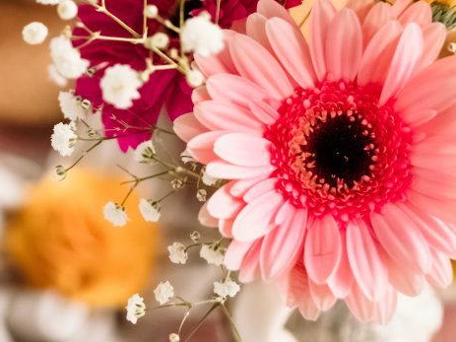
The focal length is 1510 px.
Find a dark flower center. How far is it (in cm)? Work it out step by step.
Location: (340, 150)
Opposite edges: (279, 117), (409, 185)
Apparent size = √((409 - 279)² + (185 - 117)²) = 147 px
True size ≈ 4.4 cm
Distance = focal length · true size / apparent size = 1510 · 4.4 / 147 = 45.2 cm
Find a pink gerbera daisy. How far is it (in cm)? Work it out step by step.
Location: (344, 155)
Opposite edges: (259, 6), (423, 288)
Apparent size = √((423 - 259)² + (288 - 6)²) = 326 px
True size ≈ 9.7 cm
Distance = focal length · true size / apparent size = 1510 · 9.7 / 326 = 44.9 cm
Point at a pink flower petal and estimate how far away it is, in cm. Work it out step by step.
Location: (365, 260)
Opposite edges: (353, 223), (378, 299)
Apparent size = √((378 - 353)² + (299 - 223)²) = 80 px
True size ≈ 2.3 cm
Distance = focal length · true size / apparent size = 1510 · 2.3 / 80 = 43.4 cm
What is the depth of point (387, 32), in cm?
44.6
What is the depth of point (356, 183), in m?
0.45
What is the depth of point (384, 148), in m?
0.45
